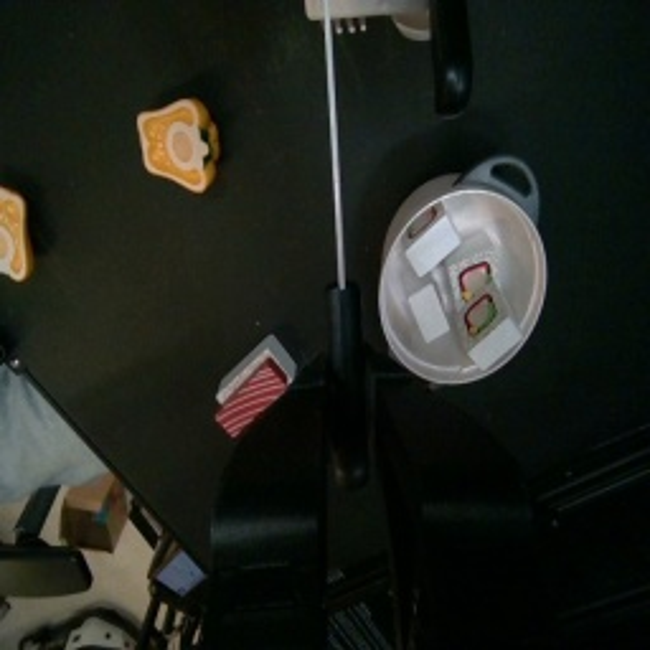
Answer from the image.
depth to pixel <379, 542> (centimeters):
47
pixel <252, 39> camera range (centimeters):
28
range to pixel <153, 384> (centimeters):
40
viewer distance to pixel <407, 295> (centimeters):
31
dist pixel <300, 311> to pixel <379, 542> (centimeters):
25
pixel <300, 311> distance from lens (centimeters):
36
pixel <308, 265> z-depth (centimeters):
34
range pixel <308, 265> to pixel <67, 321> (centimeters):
24
